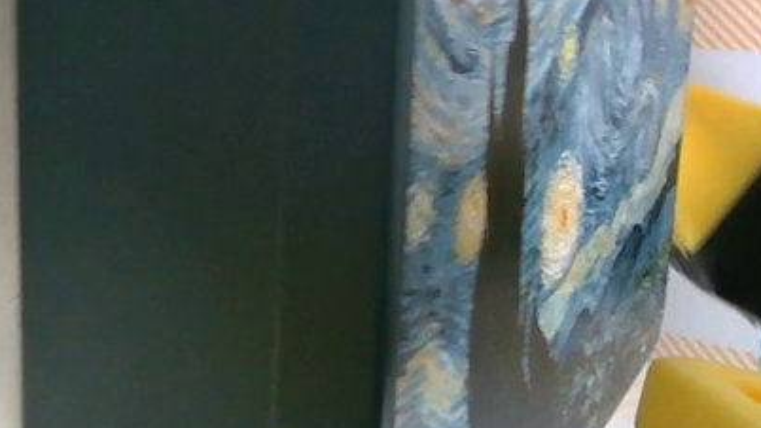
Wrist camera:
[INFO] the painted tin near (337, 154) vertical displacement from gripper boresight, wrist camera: Up by 3.2cm.
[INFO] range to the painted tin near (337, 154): 8.3cm.
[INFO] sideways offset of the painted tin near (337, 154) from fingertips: Right by 0.5cm.
